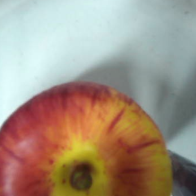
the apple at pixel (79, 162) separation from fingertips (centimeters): 5.4
